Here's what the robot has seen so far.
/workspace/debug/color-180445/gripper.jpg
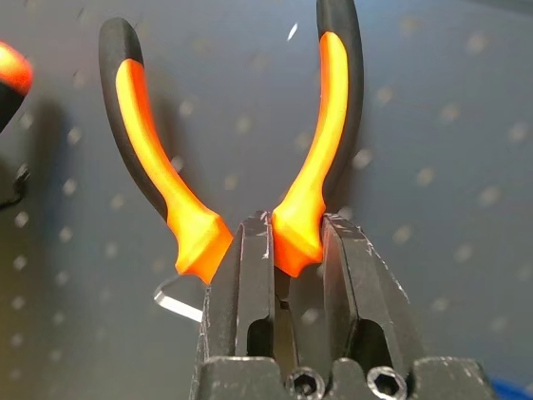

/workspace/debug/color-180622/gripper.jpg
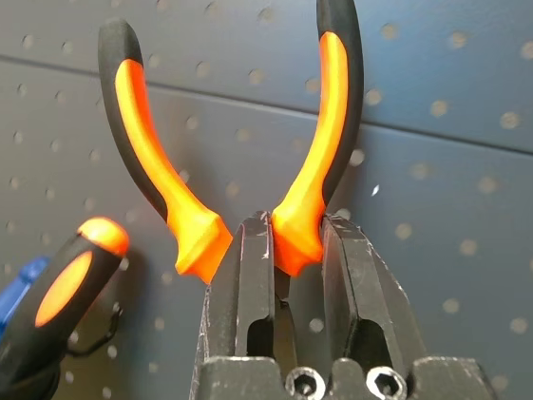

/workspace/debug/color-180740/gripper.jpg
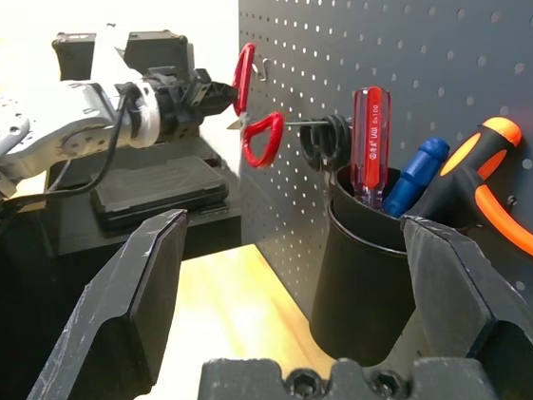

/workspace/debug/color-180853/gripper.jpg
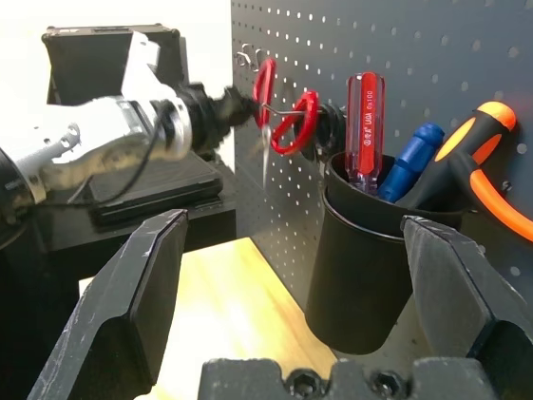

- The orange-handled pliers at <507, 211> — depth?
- The orange-handled pliers at <507, 211> have a depth from the camera of 20 centimetres.
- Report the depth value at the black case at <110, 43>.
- Seen from the camera, the black case at <110, 43> lies at a depth of 139 centimetres.
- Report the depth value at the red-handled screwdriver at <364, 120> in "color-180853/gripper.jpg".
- The camera is separated from the red-handled screwdriver at <364, 120> in "color-180853/gripper.jpg" by 24 centimetres.
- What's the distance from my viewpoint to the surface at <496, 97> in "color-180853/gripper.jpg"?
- The distance between the camera and the surface at <496, 97> in "color-180853/gripper.jpg" comes out to 23 centimetres.
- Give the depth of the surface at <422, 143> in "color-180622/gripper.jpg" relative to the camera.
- The surface at <422, 143> in "color-180622/gripper.jpg" sits 15 centimetres from the camera.
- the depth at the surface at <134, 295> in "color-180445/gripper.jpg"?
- Along the camera's viewing axis, the surface at <134, 295> in "color-180445/gripper.jpg" is 19 centimetres out.
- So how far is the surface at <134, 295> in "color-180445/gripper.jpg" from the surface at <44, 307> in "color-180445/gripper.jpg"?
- The segment joining the surface at <134, 295> in "color-180445/gripper.jpg" and the surface at <44, 307> in "color-180445/gripper.jpg" has a length of 5 centimetres.
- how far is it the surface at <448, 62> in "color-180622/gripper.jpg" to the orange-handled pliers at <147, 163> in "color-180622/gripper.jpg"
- The 3D distance between the surface at <448, 62> in "color-180622/gripper.jpg" and the orange-handled pliers at <147, 163> in "color-180622/gripper.jpg" comes to 12 centimetres.
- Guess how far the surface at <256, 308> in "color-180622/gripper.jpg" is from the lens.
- The surface at <256, 308> in "color-180622/gripper.jpg" is at a depth of 8 centimetres.
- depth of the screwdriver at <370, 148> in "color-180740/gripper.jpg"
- The estimated depth of the screwdriver at <370, 148> in "color-180740/gripper.jpg" from the camera is 24 centimetres.
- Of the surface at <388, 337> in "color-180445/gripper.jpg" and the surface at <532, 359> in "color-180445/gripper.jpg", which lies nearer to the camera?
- Between the surface at <388, 337> in "color-180445/gripper.jpg" and the surface at <532, 359> in "color-180445/gripper.jpg", the one closer to the camera is the surface at <388, 337> in "color-180445/gripper.jpg".
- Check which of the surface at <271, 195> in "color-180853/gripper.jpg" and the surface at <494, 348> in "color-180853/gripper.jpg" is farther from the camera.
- When the surface at <271, 195> in "color-180853/gripper.jpg" and the surface at <494, 348> in "color-180853/gripper.jpg" are compared by camera distance, the farther is the surface at <271, 195> in "color-180853/gripper.jpg".
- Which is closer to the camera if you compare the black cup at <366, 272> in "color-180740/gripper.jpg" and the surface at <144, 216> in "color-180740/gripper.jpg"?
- When the black cup at <366, 272> in "color-180740/gripper.jpg" and the surface at <144, 216> in "color-180740/gripper.jpg" are compared by distance to the camera, the closer is the black cup at <366, 272> in "color-180740/gripper.jpg".
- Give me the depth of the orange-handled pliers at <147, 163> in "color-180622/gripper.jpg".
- The depth of the orange-handled pliers at <147, 163> in "color-180622/gripper.jpg" is 12 centimetres.
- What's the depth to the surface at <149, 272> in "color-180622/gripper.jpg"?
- From where the picture was taken, the surface at <149, 272> in "color-180622/gripper.jpg" is about 19 centimetres away.
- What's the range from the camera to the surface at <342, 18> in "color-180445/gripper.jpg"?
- The picture puts the surface at <342, 18> in "color-180445/gripper.jpg" at a depth of 12 centimetres.
